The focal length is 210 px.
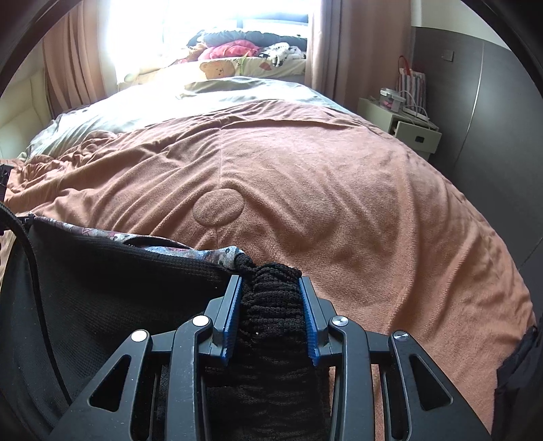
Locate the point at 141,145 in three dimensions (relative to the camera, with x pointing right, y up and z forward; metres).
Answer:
(-0.230, 0.155, 0.315)

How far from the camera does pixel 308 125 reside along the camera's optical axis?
396 millimetres

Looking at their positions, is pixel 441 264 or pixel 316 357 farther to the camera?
pixel 441 264

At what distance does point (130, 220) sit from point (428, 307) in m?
0.331

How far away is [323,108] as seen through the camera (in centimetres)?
48.0

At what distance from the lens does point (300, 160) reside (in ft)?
0.926

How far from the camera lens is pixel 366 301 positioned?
0.559 ft

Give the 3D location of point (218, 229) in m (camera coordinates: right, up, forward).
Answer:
(-0.051, 0.003, 0.210)

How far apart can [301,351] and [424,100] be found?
5.248 ft

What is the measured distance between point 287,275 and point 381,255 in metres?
0.124

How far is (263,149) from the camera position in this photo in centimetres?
30.7

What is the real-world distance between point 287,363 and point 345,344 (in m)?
0.038

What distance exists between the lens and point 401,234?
20.2 centimetres

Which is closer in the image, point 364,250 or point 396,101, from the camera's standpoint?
point 364,250

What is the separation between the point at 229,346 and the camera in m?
0.073

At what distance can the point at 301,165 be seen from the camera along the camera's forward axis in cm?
27.3

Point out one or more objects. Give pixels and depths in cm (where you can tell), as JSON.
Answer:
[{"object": "dark grey wardrobe", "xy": [492, 136]}, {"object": "cream nightstand", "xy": [400, 126], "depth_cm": 86.1}, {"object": "pants", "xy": [112, 271]}]
